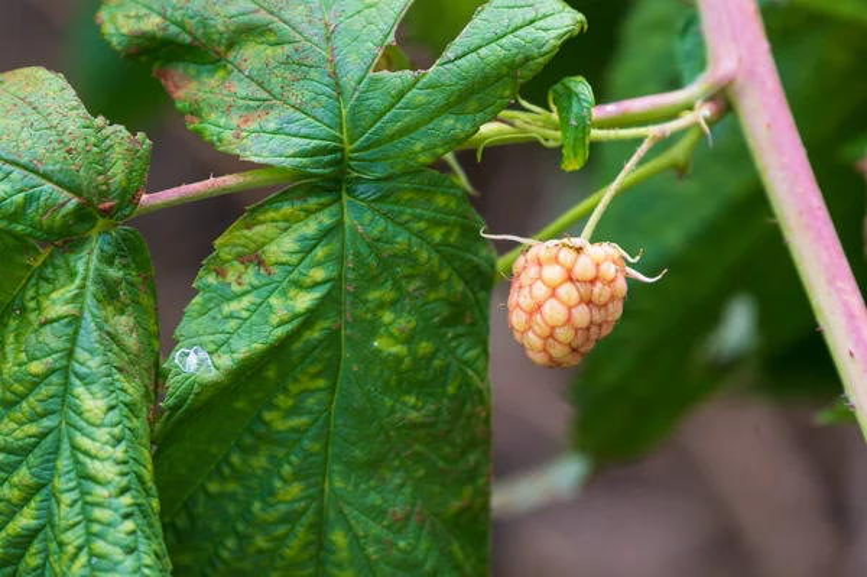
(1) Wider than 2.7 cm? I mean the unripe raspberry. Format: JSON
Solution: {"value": false}
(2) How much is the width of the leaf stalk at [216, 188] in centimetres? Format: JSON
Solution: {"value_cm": 0.3}
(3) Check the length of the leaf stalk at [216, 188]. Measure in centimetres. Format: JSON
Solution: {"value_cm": 2.6}
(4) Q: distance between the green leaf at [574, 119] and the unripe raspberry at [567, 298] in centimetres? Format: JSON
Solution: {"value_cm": 2.8}
